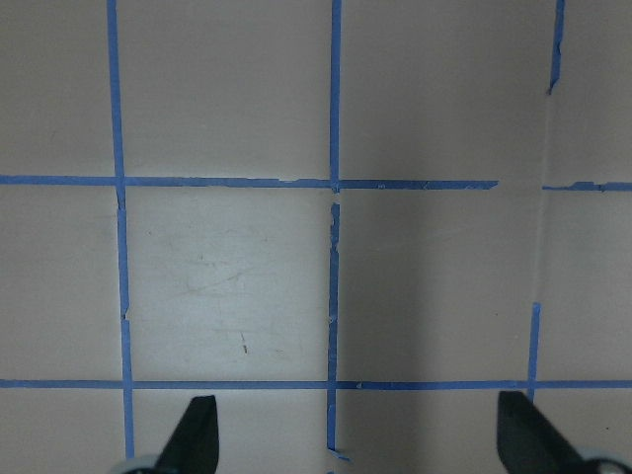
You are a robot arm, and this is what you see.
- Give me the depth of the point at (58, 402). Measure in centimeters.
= 54
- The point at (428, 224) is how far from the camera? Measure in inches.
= 21
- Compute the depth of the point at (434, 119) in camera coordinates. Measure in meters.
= 0.51
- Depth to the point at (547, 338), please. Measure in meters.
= 0.55
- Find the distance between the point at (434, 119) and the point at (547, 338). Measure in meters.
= 0.29
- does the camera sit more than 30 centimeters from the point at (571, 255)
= yes
